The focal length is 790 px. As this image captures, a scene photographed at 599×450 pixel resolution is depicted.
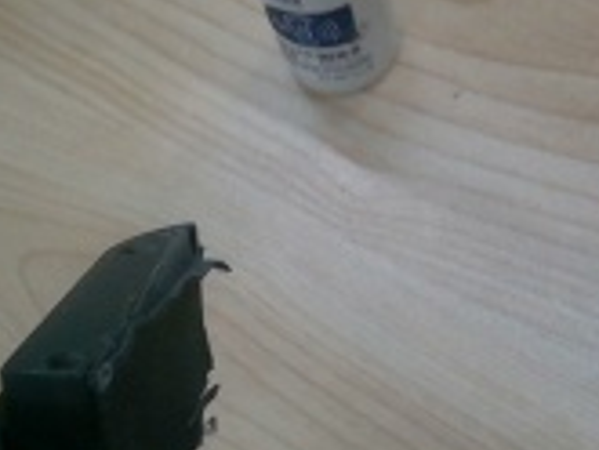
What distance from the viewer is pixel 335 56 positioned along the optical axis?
189 millimetres

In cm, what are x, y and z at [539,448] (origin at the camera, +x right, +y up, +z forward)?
(5.2, -4.8, 16.5)

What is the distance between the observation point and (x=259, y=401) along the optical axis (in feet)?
0.60

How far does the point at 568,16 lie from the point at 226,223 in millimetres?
103

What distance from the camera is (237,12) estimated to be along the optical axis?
0.727 ft

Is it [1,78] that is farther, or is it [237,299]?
[1,78]

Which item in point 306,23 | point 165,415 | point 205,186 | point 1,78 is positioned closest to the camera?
point 165,415

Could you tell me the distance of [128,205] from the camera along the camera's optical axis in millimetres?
208

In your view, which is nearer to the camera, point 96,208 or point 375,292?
point 375,292

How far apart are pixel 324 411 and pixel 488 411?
0.120ft

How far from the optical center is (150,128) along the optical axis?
0.704 ft

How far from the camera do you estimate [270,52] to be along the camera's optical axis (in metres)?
0.21

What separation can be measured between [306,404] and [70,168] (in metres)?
0.09

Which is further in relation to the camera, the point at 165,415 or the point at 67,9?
the point at 67,9

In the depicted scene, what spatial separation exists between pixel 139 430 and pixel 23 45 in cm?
18.3

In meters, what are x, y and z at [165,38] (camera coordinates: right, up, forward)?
(-0.036, 0.052, 0.224)

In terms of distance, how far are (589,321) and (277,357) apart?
0.07 m

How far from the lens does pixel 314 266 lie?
0.19m

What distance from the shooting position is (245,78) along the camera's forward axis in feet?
0.70

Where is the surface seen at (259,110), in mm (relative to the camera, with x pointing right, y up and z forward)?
(-10, 30, 209)

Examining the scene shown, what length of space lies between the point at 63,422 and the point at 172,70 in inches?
6.39

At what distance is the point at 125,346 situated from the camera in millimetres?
73

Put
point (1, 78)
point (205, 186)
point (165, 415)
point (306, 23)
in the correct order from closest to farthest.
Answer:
1. point (165, 415)
2. point (306, 23)
3. point (205, 186)
4. point (1, 78)
